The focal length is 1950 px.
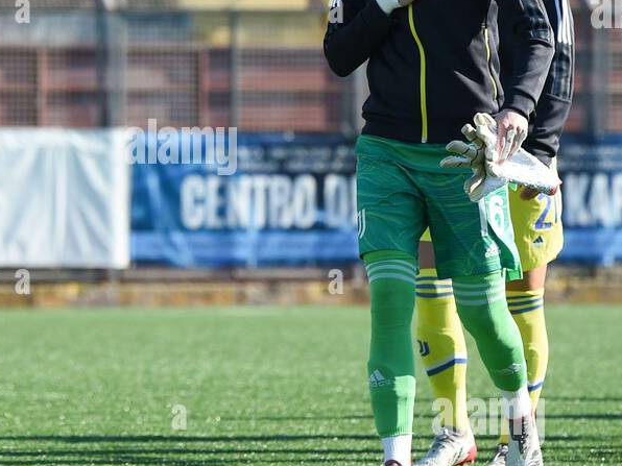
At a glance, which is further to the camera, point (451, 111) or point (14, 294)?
point (14, 294)

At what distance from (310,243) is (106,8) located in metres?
2.78

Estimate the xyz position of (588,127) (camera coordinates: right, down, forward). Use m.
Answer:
(2.54, -0.97, 18.12)

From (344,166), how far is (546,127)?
10.7 m

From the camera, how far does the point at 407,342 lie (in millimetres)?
6280

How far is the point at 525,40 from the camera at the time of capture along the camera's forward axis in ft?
20.6

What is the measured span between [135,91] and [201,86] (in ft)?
2.05

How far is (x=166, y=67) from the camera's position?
1789cm

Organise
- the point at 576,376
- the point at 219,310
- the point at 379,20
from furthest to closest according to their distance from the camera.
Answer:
the point at 219,310
the point at 576,376
the point at 379,20

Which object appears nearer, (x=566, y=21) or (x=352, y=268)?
(x=566, y=21)

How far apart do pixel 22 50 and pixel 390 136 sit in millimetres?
11800

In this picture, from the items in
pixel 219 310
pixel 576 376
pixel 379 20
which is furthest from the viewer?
pixel 219 310

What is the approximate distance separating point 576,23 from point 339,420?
33.1 feet

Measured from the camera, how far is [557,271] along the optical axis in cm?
1803

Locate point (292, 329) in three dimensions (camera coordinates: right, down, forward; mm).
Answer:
(-135, 714, 14399)

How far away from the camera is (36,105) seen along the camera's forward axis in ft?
58.7

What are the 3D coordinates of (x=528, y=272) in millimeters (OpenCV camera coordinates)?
(825, 150, 7498)

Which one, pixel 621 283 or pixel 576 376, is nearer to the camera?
pixel 576 376

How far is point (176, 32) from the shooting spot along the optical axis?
1777 centimetres

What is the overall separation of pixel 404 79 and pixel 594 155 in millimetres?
11890

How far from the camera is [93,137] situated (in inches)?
670

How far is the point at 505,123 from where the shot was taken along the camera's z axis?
6099 mm

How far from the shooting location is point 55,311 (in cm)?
1653
